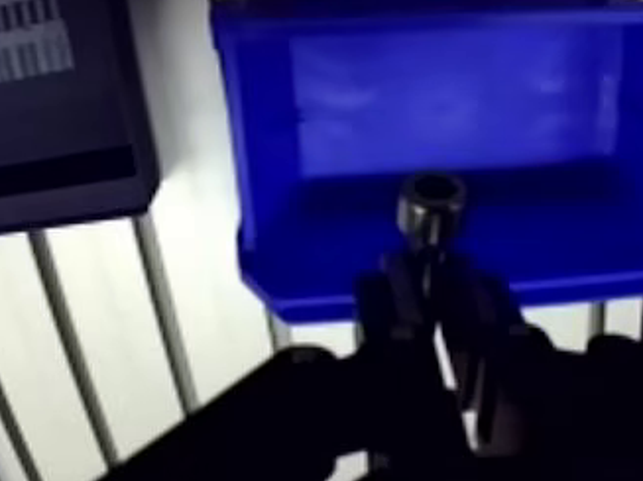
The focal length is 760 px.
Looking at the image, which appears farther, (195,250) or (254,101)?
(195,250)

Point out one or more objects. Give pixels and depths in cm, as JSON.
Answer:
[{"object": "blue bin", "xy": [496, 95], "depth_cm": 29.7}, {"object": "white label", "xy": [10, 34], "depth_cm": 27.3}]

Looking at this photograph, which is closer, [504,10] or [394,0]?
[504,10]

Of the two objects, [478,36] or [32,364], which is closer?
[478,36]

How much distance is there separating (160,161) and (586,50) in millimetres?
182

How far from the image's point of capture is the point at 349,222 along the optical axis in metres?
0.297

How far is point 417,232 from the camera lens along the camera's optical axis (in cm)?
16.7

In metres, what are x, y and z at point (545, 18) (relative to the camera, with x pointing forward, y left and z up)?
(0.215, -0.068, 0.067)

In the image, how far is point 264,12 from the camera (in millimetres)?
234

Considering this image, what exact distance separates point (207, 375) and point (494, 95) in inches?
7.18

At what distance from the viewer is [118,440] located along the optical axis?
0.368 meters

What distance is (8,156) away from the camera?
0.295 metres

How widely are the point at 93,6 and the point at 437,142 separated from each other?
14.8cm

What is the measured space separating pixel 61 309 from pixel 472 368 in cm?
24.9

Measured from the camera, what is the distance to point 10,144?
0.293 meters

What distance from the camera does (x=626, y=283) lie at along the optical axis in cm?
25.4

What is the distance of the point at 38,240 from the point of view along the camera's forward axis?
324mm

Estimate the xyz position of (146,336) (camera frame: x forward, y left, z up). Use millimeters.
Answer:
(341, 81, -45)
